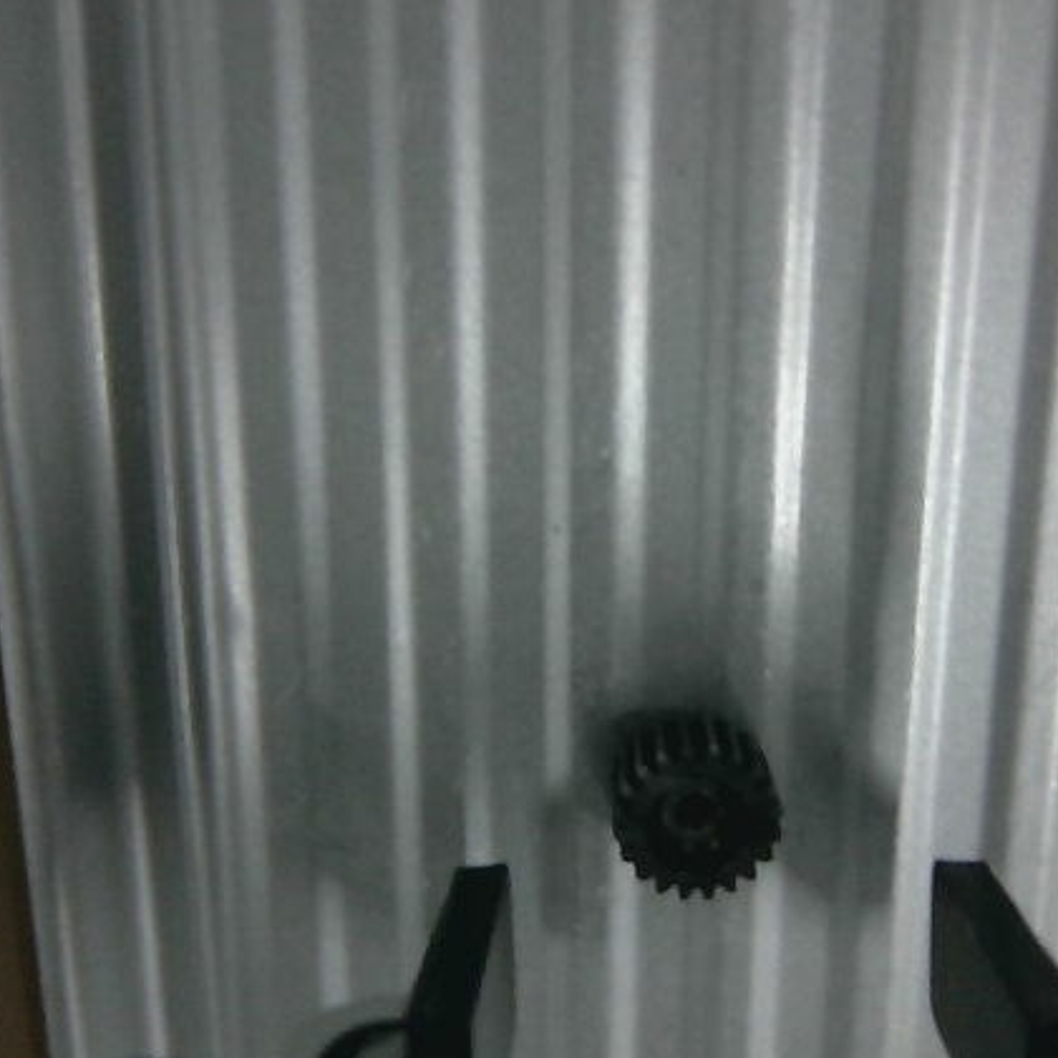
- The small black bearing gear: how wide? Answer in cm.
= 2.1
